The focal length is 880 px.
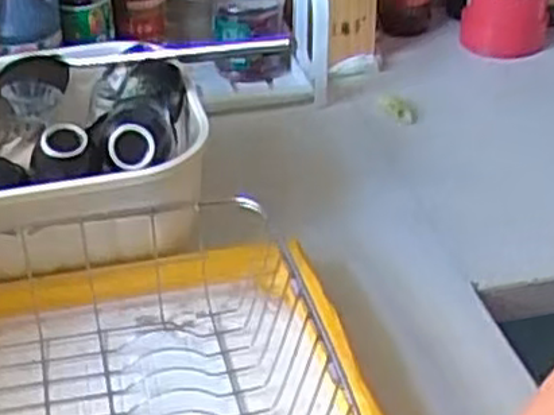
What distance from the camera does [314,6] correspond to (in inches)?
42.18

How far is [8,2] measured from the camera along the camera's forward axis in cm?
93.6

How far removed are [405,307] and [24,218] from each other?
32.2 centimetres

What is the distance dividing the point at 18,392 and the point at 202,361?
0.143 m

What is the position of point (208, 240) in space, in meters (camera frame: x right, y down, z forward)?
(-0.064, 0.030, 0.808)

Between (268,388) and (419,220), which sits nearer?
(268,388)

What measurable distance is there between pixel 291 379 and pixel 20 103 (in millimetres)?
388

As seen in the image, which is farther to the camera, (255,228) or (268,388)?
(255,228)

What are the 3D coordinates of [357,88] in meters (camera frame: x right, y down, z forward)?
(0.095, -0.144, 1.083)

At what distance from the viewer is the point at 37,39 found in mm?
960

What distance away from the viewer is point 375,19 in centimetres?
113.9

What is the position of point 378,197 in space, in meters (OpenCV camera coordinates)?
(0.097, -0.010, 0.885)

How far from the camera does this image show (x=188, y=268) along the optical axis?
0.734 metres

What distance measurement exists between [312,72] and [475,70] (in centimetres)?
20.1

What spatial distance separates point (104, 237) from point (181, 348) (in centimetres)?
11.0

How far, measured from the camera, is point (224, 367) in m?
0.674

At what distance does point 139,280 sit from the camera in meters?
0.730

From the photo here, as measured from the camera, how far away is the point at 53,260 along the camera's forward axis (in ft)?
2.319

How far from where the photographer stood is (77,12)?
0.998 meters

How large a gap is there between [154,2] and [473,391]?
645 millimetres

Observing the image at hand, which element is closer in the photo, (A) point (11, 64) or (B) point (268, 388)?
(B) point (268, 388)
